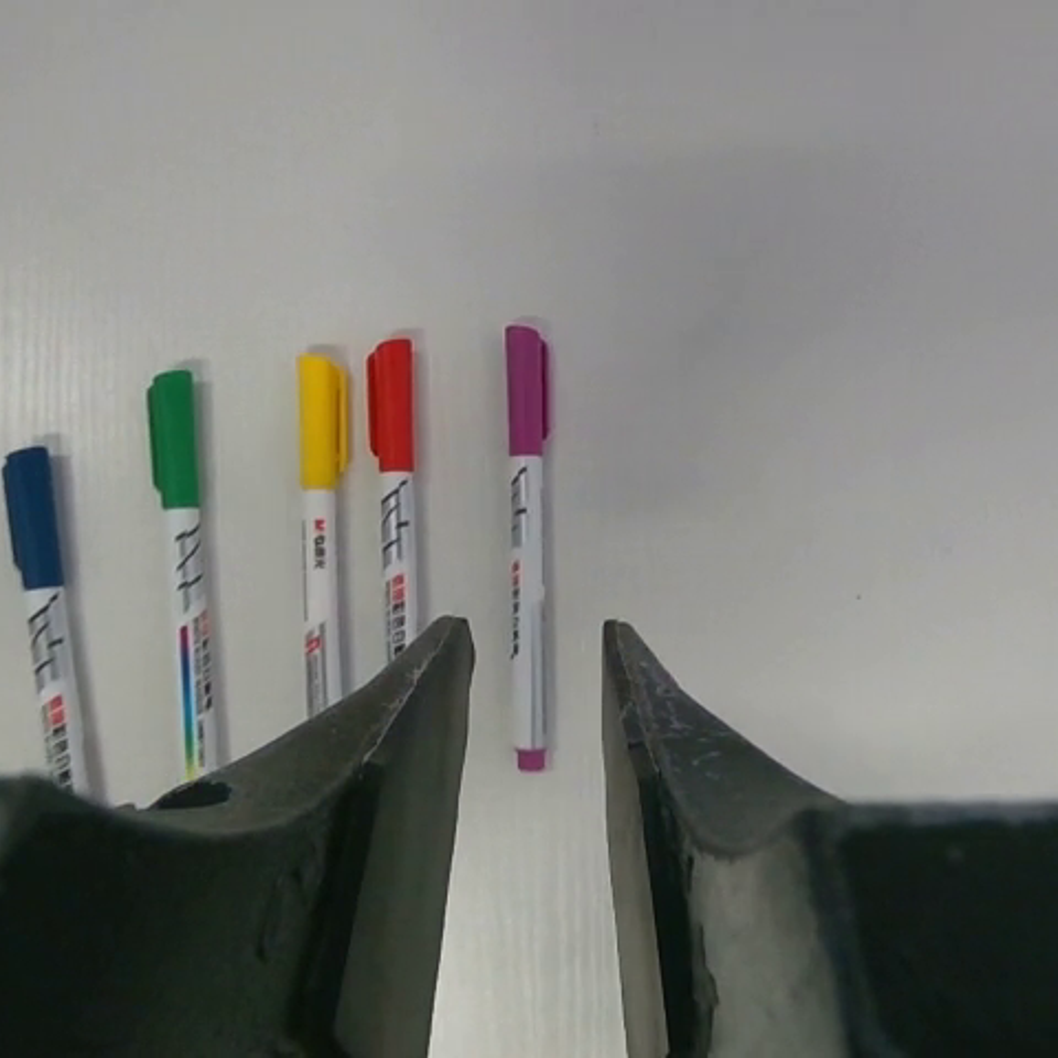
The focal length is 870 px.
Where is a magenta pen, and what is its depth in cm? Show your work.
Location: (525, 574)
Endpoints: (526, 325), (526, 770)
Size in the image = 770 − 325 = 445 px
Physical size ≈ 14.1 cm
Distance = focal length × physical size / size in the image = 870 × 14.1 / 445 = 27.6 cm
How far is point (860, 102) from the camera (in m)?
0.30
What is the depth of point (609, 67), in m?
0.29
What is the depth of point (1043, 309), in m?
0.31
